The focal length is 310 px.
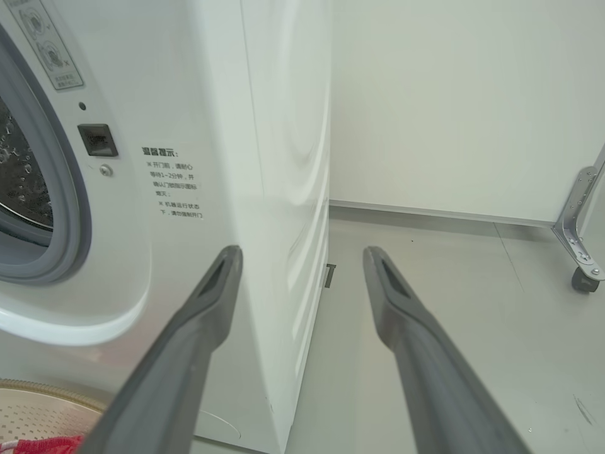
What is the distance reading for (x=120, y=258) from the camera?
0.865 feet

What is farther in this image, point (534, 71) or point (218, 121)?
point (534, 71)

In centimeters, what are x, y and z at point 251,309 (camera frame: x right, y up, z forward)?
(-4.0, -6.6, 24.2)

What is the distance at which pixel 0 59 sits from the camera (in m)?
0.171

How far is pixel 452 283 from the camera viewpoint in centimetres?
74.2

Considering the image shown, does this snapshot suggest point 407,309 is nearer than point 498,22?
Yes

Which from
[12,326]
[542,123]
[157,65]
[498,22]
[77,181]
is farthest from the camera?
[542,123]

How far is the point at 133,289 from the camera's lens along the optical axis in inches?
11.17

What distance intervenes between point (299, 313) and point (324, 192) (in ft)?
0.756

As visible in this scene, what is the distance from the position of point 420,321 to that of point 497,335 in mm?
687

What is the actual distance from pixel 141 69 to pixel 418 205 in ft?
2.695

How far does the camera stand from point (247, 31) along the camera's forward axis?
17.9 centimetres

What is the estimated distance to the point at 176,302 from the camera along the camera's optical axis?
0.823 feet

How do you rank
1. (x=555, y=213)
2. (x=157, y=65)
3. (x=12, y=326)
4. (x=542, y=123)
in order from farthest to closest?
1. (x=555, y=213)
2. (x=542, y=123)
3. (x=12, y=326)
4. (x=157, y=65)

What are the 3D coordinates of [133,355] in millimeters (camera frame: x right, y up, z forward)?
(-181, -138, 322)

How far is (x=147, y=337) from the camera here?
11.52 inches

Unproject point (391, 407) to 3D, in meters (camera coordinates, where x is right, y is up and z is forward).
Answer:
(0.146, -0.298, 0.512)

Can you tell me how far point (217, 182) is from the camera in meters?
0.177

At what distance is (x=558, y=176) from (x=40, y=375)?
109.1 cm

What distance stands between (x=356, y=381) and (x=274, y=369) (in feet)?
0.912

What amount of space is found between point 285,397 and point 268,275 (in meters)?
0.220

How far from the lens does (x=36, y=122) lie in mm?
192

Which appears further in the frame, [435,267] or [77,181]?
[435,267]
